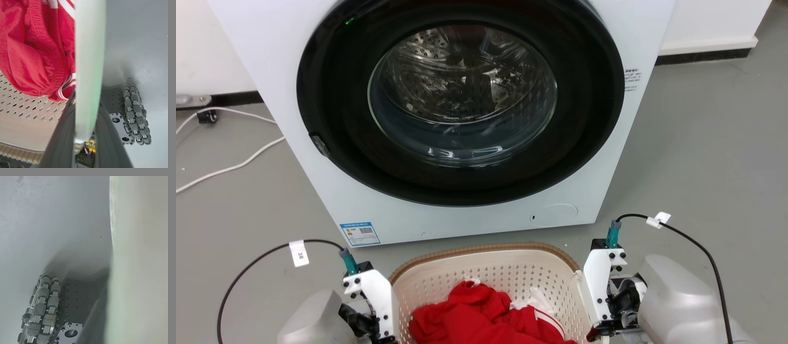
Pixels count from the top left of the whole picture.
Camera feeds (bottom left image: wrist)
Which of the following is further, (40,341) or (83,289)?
(83,289)

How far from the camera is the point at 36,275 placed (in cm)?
51.7

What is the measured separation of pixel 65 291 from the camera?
1.541 feet

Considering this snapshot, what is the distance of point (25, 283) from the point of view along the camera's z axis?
52.0cm

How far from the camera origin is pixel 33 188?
16.24 inches

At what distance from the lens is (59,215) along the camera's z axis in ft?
1.469

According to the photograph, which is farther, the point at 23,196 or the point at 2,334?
the point at 2,334

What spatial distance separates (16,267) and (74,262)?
13.9 cm

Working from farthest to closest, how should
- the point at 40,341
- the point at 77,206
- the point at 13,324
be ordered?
1. the point at 13,324
2. the point at 77,206
3. the point at 40,341

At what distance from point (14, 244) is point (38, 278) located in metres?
0.108

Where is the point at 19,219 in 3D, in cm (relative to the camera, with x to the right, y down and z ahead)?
(-13.8, -9.2, 44.1)

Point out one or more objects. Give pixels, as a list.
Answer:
- white handle [149,239]

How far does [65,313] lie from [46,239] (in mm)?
190

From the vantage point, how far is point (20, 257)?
48.9 cm

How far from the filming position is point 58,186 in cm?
41.1

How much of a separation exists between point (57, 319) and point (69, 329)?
0.108 feet

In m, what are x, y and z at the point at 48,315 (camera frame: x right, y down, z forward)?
(-0.067, 0.108, 0.375)

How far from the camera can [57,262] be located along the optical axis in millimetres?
509
